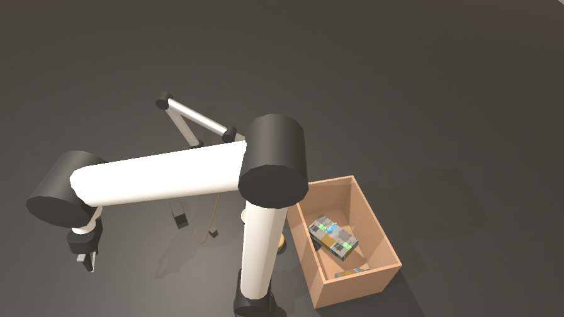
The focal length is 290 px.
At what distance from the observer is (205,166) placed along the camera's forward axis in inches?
18.57

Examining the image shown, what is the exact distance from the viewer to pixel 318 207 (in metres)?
1.25

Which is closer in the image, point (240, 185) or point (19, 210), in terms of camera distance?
point (240, 185)

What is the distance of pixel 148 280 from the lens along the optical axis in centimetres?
105.3

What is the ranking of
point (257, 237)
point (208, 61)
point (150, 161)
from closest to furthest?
point (150, 161), point (257, 237), point (208, 61)

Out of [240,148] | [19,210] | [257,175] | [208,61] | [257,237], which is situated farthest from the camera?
[208,61]

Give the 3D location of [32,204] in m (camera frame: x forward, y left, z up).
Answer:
(0.533, 0.458, -0.085)

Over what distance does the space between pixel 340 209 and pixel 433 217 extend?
414 mm

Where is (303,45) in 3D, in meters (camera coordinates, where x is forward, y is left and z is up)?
(2.474, -0.180, 0.962)

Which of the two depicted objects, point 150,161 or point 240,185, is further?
point 150,161

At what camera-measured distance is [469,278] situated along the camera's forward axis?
1112 millimetres

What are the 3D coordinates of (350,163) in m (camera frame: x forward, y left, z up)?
(1.516, -0.356, -0.025)

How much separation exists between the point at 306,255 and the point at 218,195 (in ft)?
1.71

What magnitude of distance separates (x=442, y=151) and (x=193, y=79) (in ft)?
5.38

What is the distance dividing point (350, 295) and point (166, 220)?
2.582ft

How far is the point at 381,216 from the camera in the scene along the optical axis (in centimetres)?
129.2

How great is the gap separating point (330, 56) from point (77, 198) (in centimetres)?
217.3

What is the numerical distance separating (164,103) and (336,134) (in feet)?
3.06

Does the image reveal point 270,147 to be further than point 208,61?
No

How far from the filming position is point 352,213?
1.20 m

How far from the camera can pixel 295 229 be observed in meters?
1.13

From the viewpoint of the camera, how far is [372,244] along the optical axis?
3.491ft

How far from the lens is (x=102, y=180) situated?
0.53 meters
